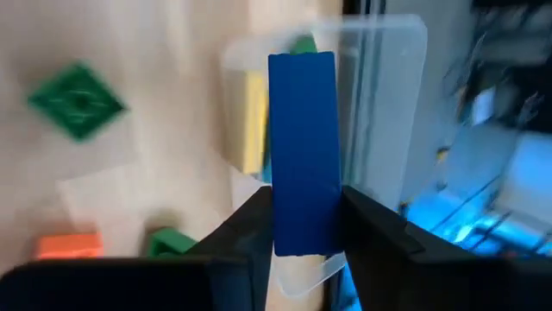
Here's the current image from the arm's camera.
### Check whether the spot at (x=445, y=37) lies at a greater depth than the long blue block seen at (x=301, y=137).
Yes

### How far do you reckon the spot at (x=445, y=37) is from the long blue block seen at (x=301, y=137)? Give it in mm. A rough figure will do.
Roughly 2457mm in a straight line.

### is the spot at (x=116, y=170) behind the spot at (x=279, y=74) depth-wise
Yes

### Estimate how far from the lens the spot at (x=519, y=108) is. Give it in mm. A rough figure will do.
It's about 2980mm away.

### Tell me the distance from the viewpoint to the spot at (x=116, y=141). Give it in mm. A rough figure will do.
Depth: 178mm.

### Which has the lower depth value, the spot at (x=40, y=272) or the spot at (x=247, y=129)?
The nearer one is the spot at (x=40, y=272).

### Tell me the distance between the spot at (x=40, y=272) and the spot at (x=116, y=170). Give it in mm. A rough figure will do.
Straight line: 167mm.

